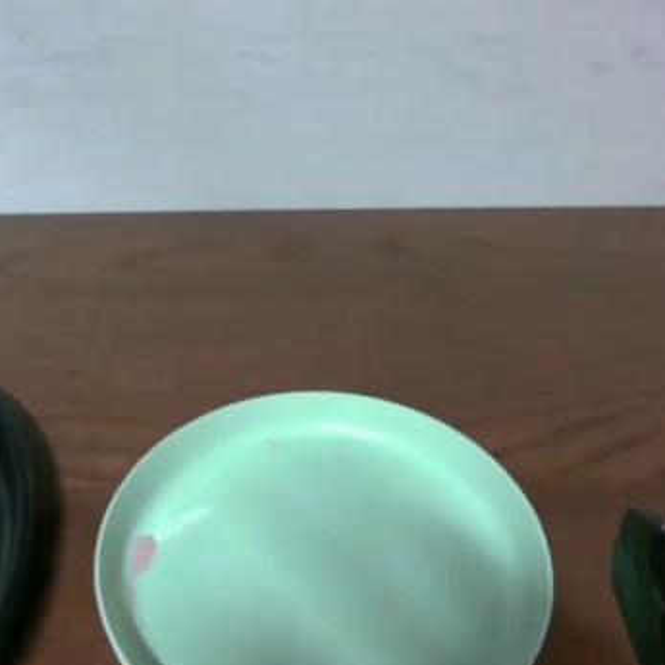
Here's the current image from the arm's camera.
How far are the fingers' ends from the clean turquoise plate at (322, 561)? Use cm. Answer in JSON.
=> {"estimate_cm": 19.9}
